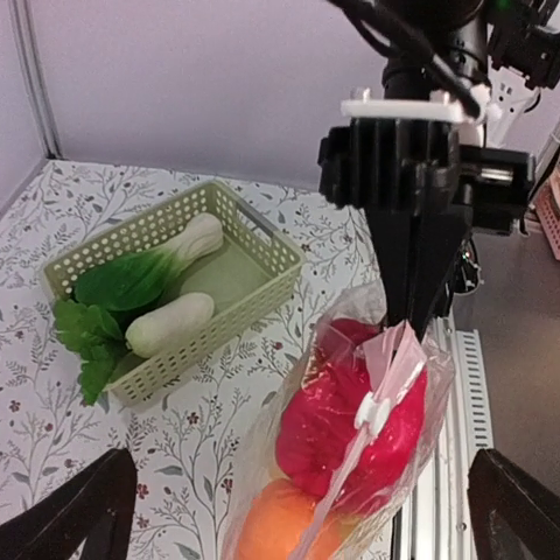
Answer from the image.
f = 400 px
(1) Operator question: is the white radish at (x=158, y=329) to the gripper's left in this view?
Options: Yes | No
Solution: Yes
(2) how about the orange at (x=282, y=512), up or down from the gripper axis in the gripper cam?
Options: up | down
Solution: down
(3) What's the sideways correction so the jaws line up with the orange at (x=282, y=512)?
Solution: left: 0.9cm
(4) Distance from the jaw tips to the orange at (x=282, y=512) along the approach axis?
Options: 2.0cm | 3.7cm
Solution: 3.7cm
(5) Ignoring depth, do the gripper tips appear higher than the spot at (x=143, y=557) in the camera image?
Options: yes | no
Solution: yes
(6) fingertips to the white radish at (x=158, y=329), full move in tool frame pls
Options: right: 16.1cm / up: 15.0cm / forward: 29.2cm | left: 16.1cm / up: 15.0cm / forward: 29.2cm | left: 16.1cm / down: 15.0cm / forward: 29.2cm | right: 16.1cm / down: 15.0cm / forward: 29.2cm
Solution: left: 16.1cm / down: 15.0cm / forward: 29.2cm
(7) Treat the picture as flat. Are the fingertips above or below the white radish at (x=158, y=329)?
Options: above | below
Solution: below
